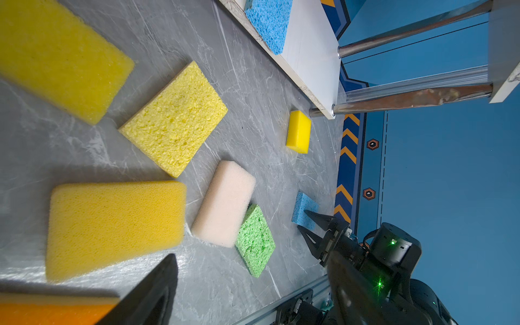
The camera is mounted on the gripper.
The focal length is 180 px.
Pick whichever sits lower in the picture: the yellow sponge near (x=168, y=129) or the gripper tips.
In the picture, the gripper tips appear lower than the yellow sponge near (x=168, y=129).

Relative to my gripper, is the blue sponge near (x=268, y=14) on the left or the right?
I'd say right.

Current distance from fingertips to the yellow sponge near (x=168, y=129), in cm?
That's about 17.6cm.

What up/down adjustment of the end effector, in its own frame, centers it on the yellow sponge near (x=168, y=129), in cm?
In the gripper's own frame, the vertical correction needed to align with the yellow sponge near (x=168, y=129) is 2.1cm up.

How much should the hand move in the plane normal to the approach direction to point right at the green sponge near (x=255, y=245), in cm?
To center the green sponge near (x=255, y=245) on the tool axis, the gripper moves 0.7cm right and 19.8cm down.

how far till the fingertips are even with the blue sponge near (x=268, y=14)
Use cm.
It's 24.0cm.

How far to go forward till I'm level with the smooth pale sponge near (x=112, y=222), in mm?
The smooth pale sponge near (x=112, y=222): 66mm.

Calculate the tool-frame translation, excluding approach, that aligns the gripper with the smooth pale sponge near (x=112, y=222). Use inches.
The sideways and vertical offset from the gripper's axis to the smooth pale sponge near (x=112, y=222) is 5.0in left and 1.4in down.

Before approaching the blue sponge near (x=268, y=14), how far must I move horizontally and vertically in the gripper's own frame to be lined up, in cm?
To line the gripper up with the blue sponge near (x=268, y=14) in its own frame, it should move 2.4cm right and 14.1cm up.

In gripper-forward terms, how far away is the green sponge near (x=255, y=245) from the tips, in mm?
The green sponge near (x=255, y=245) is 174mm ahead.

